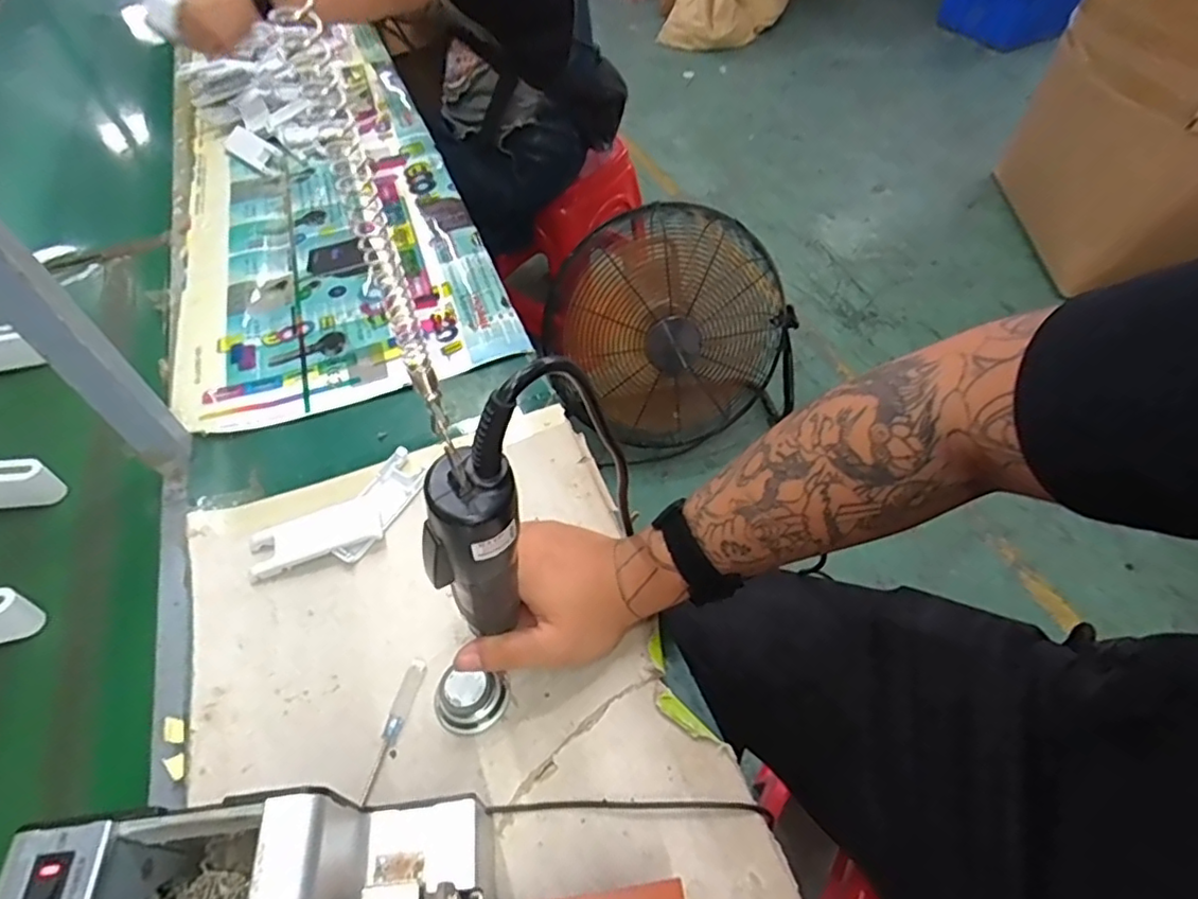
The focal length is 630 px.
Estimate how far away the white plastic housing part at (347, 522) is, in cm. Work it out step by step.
Edges: (250, 580), (423, 475)
Real span ≈ 16.6 cm
Apparent span = sqrt((423 - 250)^2 + (580 - 475)^2) = 202 px
Depth = focal length * real span / apparent span = 630 * 16.6 / 202 = 51.8 cm
